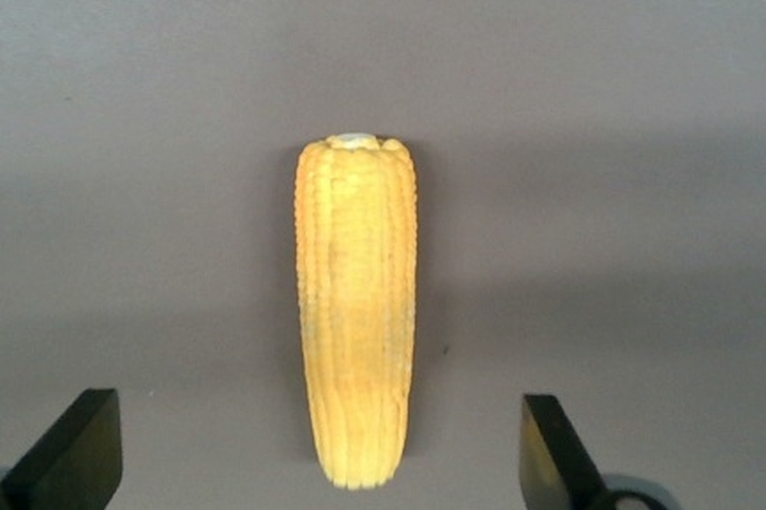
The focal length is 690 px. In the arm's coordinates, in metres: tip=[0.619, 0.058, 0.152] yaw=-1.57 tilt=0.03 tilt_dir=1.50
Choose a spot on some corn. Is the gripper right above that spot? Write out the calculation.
Corn: pixel (357, 221)
Spot straight below the gripper: (351, 278)
Error right in the picture: about 0.003 m
Error up in the picture: about 0.023 m
Picture right, in the arm's axes = (cos(yaw), sin(yaw)) = (cos(-1.57), sin(-1.57)) = (0.001, -1.000)
Picture up, in the arm's axes = (-sin(yaw), cos(yaw)) = (1.000, 0.001)
Move = error right * picture right + error up * picture up = 0.003 * (0.001, -1.000) + 0.023 * (1.000, 0.001) = (0.023, -0.003) m
Target = tip + move = (0.619, 0.058) + (0.023, -0.003) = (0.642, 0.055) m
Distance to move = sqrt(0.023^2 + (-0.003)^2) = 0.023 m
Lined up (within 0.02 m)? 0.023 >= 0.02, so no
